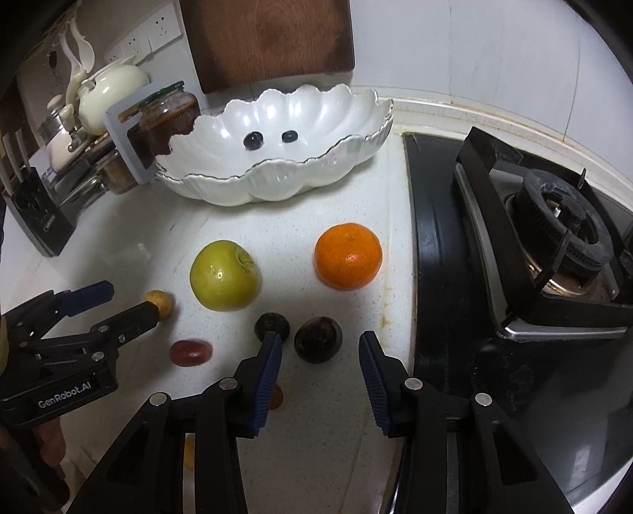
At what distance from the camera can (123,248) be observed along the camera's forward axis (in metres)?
0.24

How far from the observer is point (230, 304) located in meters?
0.15

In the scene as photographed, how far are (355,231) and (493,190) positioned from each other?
0.380 feet

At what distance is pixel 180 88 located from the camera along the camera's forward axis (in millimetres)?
239

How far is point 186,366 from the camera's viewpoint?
14.7 cm

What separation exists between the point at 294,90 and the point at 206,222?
27.6 cm

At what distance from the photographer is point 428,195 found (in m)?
0.21

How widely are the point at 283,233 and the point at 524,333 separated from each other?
8.09 inches

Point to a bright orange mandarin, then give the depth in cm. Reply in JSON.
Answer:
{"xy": [348, 256], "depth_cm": 14.7}

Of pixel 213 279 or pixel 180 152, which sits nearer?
pixel 213 279

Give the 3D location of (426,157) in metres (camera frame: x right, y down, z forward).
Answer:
(0.129, -0.138, 0.253)

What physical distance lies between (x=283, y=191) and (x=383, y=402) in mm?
169

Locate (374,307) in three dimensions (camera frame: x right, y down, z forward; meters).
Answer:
(0.036, 0.024, 0.158)

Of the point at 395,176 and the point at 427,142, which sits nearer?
the point at 395,176

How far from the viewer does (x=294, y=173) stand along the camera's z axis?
169mm

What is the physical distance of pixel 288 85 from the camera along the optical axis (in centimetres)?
31.9

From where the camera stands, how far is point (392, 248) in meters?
0.18

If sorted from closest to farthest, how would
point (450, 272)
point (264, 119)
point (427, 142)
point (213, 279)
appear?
1. point (213, 279)
2. point (450, 272)
3. point (427, 142)
4. point (264, 119)

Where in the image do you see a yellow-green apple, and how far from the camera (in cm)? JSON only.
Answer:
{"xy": [224, 274], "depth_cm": 14.1}

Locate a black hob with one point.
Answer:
[554, 245]
